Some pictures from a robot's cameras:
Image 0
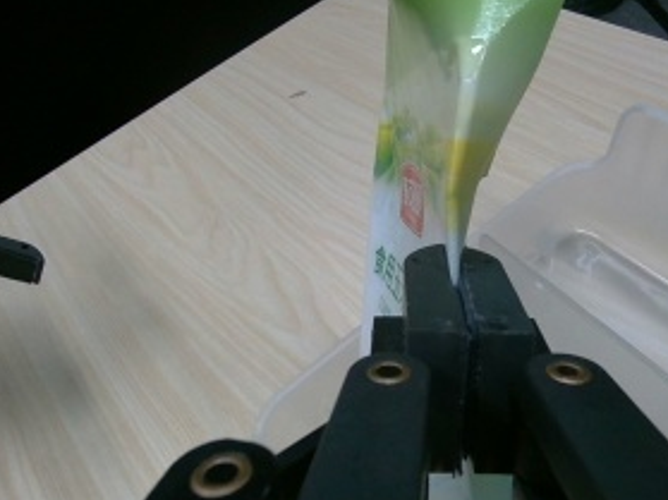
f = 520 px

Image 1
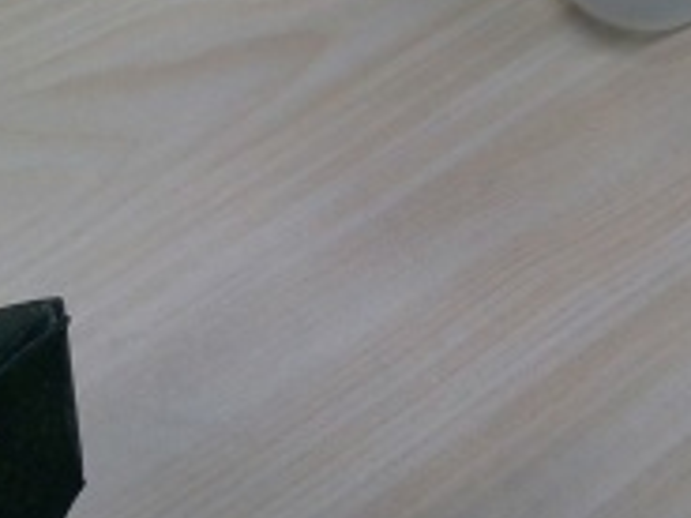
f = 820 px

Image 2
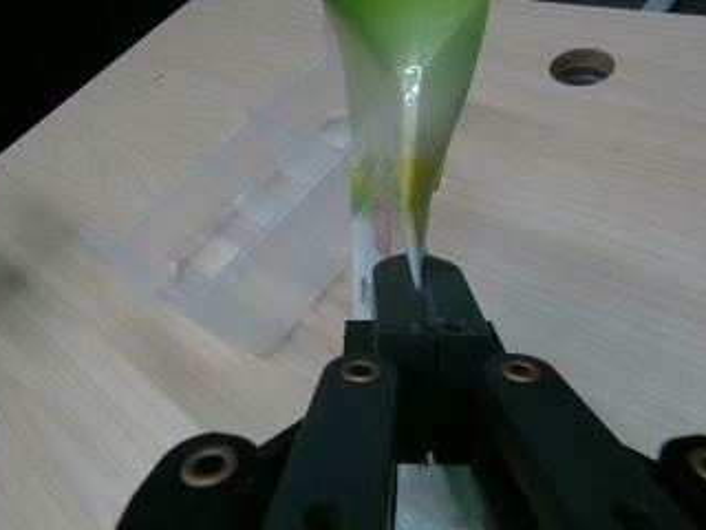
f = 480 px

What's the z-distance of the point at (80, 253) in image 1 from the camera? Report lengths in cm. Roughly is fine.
Approx. 18 cm
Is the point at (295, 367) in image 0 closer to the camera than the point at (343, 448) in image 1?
No
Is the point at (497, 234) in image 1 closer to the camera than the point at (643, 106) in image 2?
Yes
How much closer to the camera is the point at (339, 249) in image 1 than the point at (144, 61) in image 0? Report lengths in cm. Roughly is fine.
41 cm
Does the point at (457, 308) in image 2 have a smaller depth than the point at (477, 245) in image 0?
Yes
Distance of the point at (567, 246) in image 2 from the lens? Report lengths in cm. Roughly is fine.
Approx. 29 cm
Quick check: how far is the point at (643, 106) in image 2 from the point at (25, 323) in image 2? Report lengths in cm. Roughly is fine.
Approx. 51 cm
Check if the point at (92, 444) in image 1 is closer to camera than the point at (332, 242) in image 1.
Yes
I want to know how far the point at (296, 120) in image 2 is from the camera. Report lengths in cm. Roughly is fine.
Approx. 41 cm
